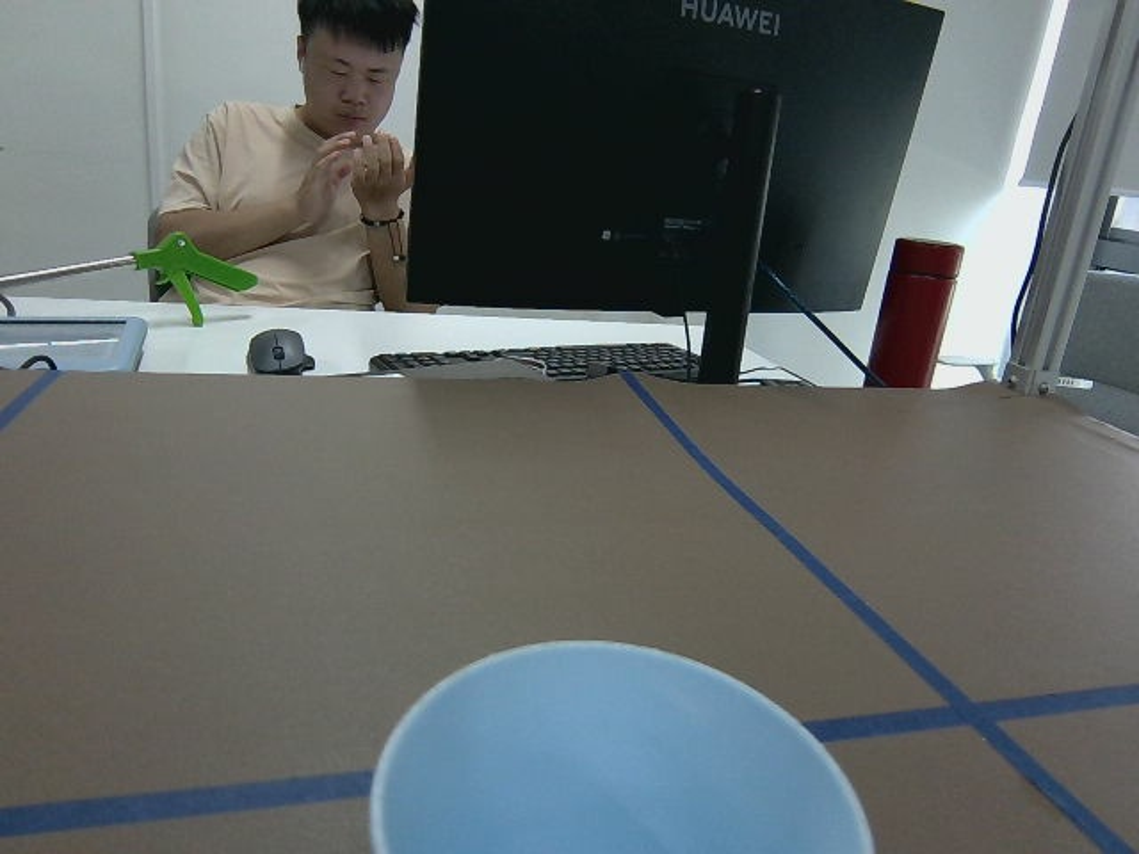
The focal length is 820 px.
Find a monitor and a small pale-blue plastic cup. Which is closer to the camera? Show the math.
Monitor: at (611, 146), depth ≈ 71.4 cm
Small pale-blue plastic cup: at (566, 746), depth ≈ 16.6 cm
Compare the depths: 16.6 < 71.4
Closer: small pale-blue plastic cup
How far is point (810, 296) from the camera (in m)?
0.884
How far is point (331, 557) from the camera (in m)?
0.354
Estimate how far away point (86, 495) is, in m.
0.384
